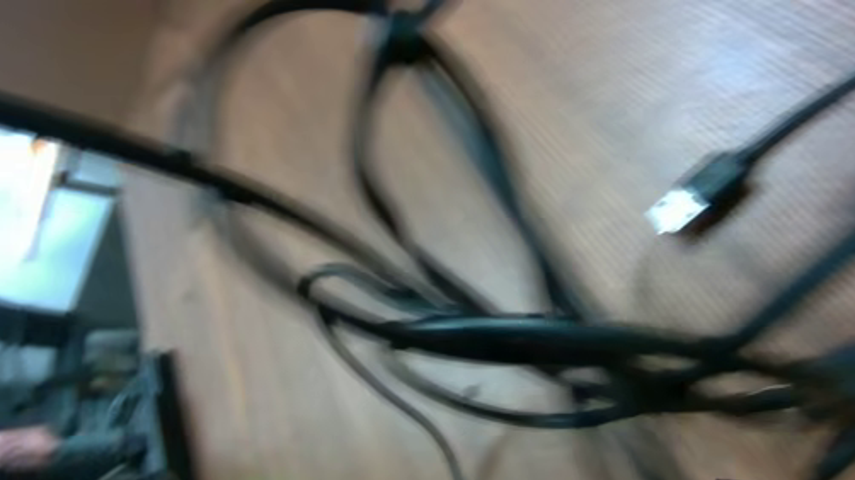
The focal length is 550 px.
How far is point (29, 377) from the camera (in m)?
2.303
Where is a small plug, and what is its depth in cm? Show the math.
Position in the image: (711, 189)
Opposite edges: (686, 176), (723, 218)
Span in the image = sqrt((723 - 686)**2 + (218 - 176)**2) = 56 px
Actual span ~ 1.8 cm
Depth = focal length * actual span / span in the image = 550 * 1.8 / 56 = 17.7 cm
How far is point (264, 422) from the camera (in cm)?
37.5
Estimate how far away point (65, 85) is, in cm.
66.2
